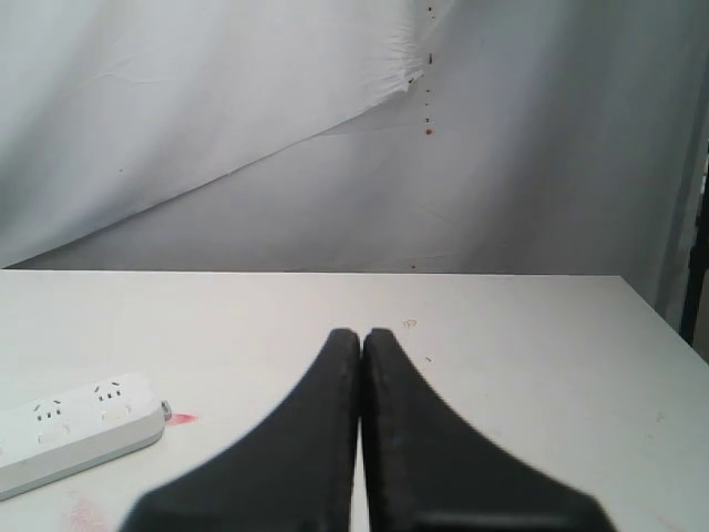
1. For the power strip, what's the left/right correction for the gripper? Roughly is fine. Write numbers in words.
Left: twenty centimetres.
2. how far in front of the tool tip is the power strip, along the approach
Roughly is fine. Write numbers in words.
Twenty-two centimetres.
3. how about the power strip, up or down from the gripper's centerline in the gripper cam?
Down.
